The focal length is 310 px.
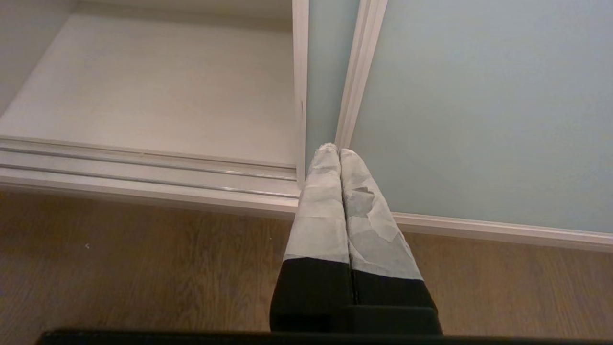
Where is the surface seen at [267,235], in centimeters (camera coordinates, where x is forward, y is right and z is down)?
(72.0, -9.7, 14.4)

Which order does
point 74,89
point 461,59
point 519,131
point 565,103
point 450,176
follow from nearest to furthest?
point 461,59 < point 565,103 < point 519,131 < point 450,176 < point 74,89

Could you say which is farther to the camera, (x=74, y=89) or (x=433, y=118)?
(x=74, y=89)

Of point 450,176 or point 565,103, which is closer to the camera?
point 565,103

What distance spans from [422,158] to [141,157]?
61.5 cm

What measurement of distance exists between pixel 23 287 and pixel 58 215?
0.521ft

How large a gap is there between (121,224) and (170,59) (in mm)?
452

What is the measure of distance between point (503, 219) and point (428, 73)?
1.601ft

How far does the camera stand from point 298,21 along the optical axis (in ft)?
0.99

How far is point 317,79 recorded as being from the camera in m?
0.38

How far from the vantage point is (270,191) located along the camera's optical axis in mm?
693

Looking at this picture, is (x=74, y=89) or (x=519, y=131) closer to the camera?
(x=519, y=131)

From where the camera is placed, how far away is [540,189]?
517mm

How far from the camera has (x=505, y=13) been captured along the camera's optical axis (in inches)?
9.78

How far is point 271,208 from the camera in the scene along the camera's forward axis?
0.69 metres

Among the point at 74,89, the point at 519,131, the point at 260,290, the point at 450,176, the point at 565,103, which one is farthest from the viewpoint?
the point at 74,89

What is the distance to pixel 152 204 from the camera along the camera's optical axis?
0.73 metres

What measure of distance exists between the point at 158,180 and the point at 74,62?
44.7 cm

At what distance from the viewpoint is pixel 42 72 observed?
2.626 ft

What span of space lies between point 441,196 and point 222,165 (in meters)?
0.47

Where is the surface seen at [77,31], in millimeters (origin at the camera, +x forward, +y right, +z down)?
(870, -663, -403)

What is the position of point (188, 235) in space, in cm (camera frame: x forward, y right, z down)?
(71.1, -27.8, 14.6)

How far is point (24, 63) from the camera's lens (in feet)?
2.55
